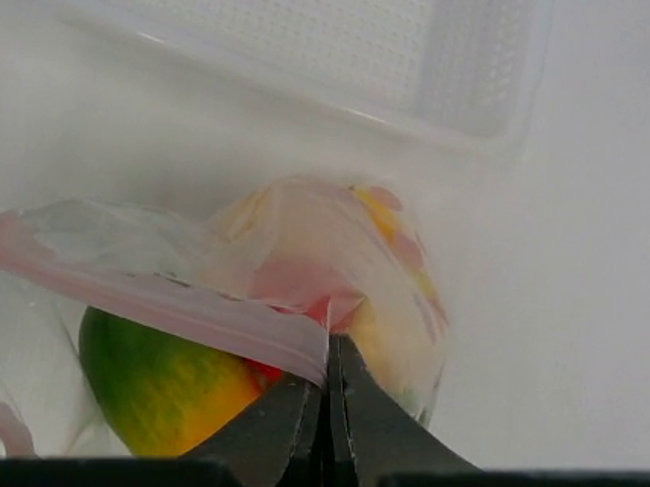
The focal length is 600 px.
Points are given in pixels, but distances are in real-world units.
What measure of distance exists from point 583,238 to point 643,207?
0.082 metres

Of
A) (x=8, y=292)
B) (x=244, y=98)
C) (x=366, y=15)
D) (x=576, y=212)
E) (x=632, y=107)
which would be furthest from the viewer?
(x=632, y=107)

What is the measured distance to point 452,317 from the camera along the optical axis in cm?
47.0

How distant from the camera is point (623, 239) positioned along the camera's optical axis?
54.0 centimetres

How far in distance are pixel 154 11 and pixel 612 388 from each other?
48.2 cm

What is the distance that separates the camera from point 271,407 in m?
0.097

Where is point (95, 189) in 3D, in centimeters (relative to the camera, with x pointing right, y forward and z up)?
(-14.9, 39.2, 3.5)

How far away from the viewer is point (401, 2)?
486mm

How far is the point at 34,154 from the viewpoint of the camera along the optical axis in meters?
0.383

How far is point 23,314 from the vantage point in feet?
1.211

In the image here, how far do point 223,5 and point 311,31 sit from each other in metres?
0.067

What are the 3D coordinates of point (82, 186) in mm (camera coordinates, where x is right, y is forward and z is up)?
(-156, 390, 37)

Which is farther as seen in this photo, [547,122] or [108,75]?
[547,122]

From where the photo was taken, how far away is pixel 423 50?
48.8cm

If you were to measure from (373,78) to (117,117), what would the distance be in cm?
19.3

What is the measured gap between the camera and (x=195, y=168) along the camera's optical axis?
16.38 inches

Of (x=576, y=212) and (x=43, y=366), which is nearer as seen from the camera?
(x=43, y=366)

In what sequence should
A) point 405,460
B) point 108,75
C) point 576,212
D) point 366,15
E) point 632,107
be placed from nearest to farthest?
1. point 405,460
2. point 108,75
3. point 366,15
4. point 576,212
5. point 632,107

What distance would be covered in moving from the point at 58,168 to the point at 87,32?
3.70 inches

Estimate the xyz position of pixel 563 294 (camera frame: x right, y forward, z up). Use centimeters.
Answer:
(20.8, 51.0, -4.4)

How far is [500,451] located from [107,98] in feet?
1.294

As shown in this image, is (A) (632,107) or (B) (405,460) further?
(A) (632,107)

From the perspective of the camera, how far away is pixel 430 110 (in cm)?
48.2
